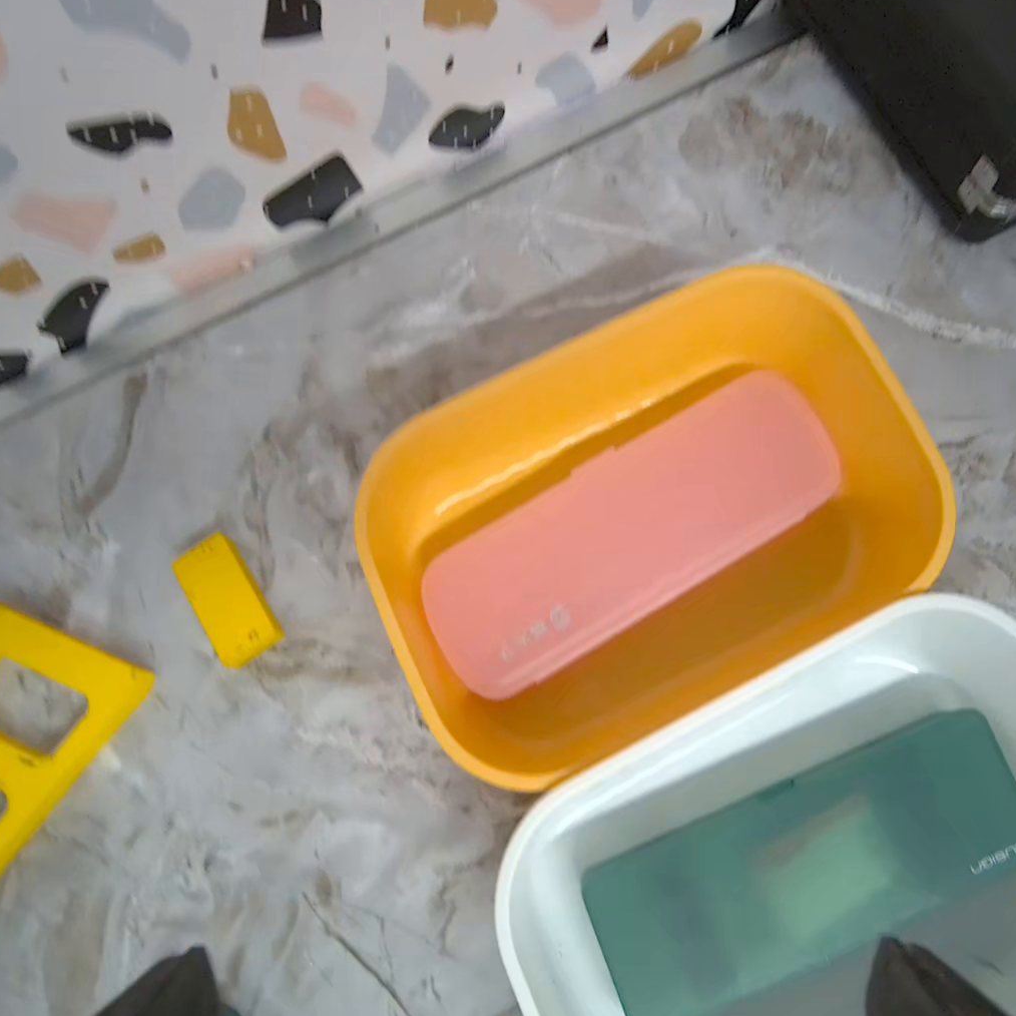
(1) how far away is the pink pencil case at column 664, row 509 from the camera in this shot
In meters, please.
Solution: About 0.332 meters
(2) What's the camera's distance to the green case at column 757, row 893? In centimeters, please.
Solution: About 29.7 centimeters
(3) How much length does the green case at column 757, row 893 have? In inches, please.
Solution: About 7.7 inches
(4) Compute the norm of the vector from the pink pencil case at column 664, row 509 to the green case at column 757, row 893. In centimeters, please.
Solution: About 16.9 centimeters
